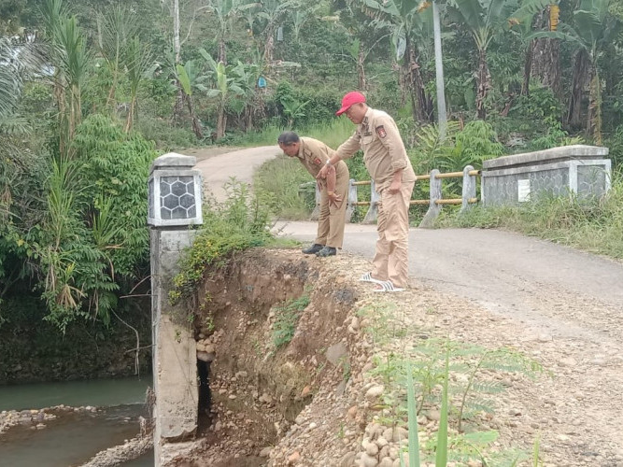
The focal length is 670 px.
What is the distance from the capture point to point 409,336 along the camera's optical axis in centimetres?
428

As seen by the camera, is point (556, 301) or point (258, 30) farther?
point (258, 30)

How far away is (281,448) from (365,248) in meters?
4.50

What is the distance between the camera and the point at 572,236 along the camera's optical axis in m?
8.51

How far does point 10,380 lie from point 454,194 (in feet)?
31.4

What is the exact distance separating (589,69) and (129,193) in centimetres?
1445

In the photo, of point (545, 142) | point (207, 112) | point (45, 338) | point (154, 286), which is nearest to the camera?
point (154, 286)

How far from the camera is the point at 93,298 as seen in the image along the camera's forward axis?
1132 cm

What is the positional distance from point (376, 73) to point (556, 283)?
25966mm

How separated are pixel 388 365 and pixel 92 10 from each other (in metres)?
21.0

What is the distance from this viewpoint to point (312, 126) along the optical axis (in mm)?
27313

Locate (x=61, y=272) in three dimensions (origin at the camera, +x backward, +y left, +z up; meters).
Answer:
(-10.53, 3.92, -0.61)

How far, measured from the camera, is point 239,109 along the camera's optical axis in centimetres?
2796

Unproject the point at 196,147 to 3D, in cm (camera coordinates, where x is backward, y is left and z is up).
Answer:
(-2647, 452, 340)

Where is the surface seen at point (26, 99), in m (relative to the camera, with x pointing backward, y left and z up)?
(-12.51, 5.30, 2.49)

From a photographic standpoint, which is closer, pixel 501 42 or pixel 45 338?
pixel 45 338

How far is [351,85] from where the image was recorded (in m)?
31.9

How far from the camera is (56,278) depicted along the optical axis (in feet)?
34.6

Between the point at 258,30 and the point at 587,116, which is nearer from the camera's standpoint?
the point at 587,116

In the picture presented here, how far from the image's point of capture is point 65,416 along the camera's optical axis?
1104 cm

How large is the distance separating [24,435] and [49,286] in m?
2.28

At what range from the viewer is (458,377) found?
3632 millimetres

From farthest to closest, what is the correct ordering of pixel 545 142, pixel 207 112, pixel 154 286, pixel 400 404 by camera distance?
1. pixel 207 112
2. pixel 545 142
3. pixel 154 286
4. pixel 400 404
